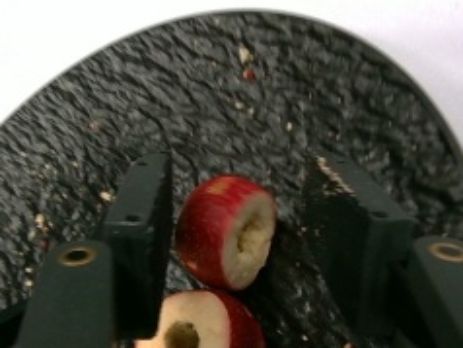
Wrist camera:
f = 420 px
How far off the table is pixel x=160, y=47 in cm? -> 2.3 cm
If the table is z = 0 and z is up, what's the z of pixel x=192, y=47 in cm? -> 2.1 cm
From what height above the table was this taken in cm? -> 12.0 cm
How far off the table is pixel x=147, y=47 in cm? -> 2.4 cm
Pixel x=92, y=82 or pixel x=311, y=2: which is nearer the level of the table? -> pixel x=311, y=2
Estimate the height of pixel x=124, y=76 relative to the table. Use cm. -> 2.1 cm
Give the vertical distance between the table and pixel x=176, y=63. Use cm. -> 2.0 cm
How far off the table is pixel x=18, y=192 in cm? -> 1.6 cm
